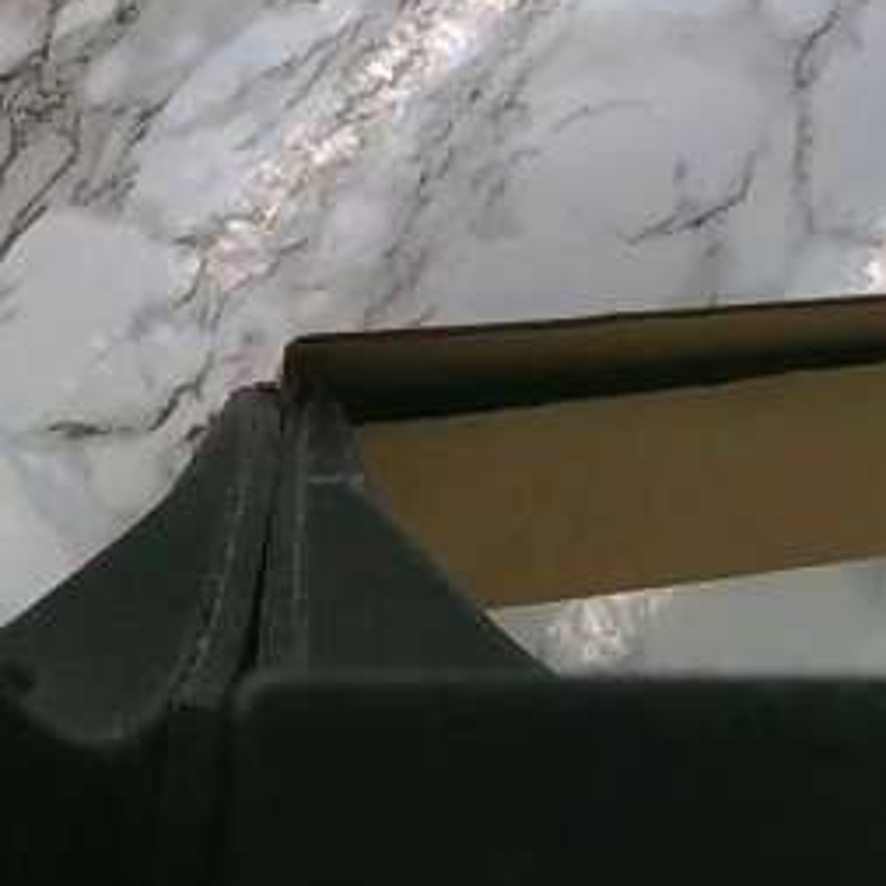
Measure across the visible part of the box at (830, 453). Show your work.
Physical size ≈ 3.1 cm
Opposite edges: (819, 303), (838, 562)
Apparent size = sqrt((838 - 819)^2 + (562 - 303)^2) = 260 px
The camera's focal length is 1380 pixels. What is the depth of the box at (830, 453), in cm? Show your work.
Depth = focal length * physical size / apparent size = 1380 * 3.1 / 260 = 16.5 cm
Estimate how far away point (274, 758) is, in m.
0.03
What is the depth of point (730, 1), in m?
0.27
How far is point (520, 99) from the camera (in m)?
0.26
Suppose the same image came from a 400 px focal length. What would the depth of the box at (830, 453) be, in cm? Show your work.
Depth = focal length * physical size / apparent size = 400 * 3.1 / 260 = 4.8 cm
